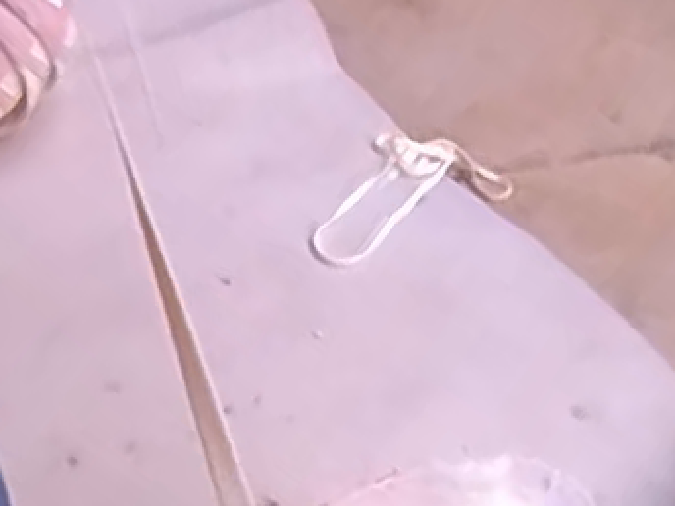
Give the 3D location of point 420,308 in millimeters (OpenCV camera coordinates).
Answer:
(80, 54, 1100)

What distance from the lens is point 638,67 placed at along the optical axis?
4.809 feet

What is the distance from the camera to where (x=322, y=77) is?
4.431ft

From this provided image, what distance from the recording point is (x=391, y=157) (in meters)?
1.234

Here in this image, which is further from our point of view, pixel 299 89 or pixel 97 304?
pixel 299 89

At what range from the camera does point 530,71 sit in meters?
1.462

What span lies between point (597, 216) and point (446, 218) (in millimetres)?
157

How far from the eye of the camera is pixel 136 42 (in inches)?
51.87

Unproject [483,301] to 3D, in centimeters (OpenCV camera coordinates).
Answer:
(14.2, 4.7, 111.4)

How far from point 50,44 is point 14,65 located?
41 millimetres

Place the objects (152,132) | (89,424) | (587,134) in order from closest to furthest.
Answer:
(89,424) → (152,132) → (587,134)

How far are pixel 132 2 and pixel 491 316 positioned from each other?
1.950 ft

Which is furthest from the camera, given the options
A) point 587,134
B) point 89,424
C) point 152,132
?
point 587,134

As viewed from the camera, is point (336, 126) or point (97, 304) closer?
point (97, 304)

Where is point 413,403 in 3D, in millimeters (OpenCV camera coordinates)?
(66, 132, 1002)

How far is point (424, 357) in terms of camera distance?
1.055 m

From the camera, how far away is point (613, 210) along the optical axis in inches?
47.77

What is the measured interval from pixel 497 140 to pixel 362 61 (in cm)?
21.5

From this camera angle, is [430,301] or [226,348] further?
[430,301]

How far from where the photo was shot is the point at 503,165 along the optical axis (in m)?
1.248

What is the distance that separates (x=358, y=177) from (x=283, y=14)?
29.1 cm

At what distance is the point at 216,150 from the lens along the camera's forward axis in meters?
1.231

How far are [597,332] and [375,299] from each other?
211 mm
